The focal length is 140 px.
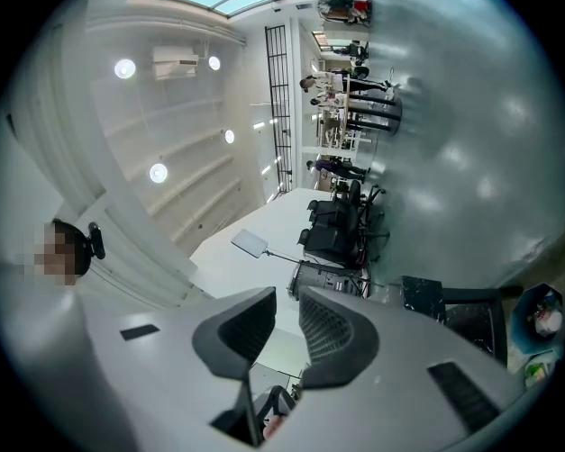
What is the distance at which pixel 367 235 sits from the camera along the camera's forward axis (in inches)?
68.45

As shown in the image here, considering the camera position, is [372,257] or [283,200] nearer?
[372,257]

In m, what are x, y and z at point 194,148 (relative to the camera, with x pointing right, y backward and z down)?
(-3.656, -4.590, -3.180)

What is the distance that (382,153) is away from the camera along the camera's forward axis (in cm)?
195.3

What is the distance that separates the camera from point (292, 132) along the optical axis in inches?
206.24

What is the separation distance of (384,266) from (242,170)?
25.657ft

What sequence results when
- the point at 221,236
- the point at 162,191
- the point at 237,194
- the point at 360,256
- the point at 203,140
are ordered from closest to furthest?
the point at 360,256 < the point at 221,236 < the point at 162,191 < the point at 203,140 < the point at 237,194

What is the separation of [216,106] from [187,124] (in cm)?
172.2

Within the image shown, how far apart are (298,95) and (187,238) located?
7.563 metres

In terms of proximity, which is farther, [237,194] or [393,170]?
[237,194]

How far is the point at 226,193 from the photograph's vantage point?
273.81 inches

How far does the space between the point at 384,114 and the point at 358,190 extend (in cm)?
116.0

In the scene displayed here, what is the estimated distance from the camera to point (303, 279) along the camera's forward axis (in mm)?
1800

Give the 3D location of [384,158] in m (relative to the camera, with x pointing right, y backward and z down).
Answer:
(1.735, -1.851, -1.135)

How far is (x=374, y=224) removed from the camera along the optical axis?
1940 millimetres

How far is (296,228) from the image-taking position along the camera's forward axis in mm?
3218

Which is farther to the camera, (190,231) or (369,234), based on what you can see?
(190,231)

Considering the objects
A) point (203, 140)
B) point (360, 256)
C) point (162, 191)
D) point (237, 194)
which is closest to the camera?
point (360, 256)

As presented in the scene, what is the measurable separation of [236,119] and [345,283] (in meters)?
7.565

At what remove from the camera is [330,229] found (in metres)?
2.202

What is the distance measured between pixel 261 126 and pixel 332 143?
3.750 m

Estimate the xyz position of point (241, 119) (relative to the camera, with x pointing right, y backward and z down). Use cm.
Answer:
(-196.2, -536.5, -508.4)

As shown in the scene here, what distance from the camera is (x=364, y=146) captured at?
3540 mm
